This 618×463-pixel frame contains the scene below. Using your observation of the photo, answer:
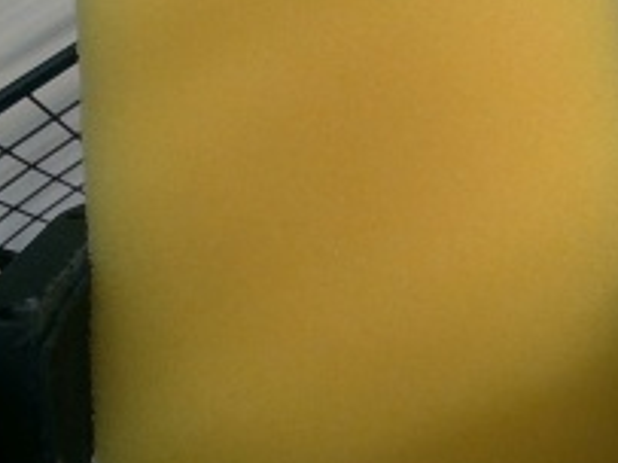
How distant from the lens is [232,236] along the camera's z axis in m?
0.072

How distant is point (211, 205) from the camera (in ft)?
0.236

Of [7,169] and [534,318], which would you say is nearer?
[534,318]

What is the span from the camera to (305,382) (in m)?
0.071

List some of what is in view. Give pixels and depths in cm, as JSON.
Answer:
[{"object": "sponge", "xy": [369, 223], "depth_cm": 7.2}]

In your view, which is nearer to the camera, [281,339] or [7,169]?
[281,339]

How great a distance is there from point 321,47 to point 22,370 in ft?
0.146

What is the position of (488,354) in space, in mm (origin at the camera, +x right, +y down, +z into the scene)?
(19, 13, 72)

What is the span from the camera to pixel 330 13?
71 millimetres

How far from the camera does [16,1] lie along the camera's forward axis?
22.3 centimetres

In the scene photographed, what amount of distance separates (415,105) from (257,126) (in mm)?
17

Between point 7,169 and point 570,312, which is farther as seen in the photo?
point 7,169

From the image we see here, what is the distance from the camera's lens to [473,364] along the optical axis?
0.072 metres

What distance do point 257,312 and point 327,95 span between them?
0.97 inches

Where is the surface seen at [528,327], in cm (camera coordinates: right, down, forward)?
(2.4, 1.0, 7.2)

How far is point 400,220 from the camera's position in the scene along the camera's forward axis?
72 millimetres

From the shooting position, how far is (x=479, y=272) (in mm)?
72
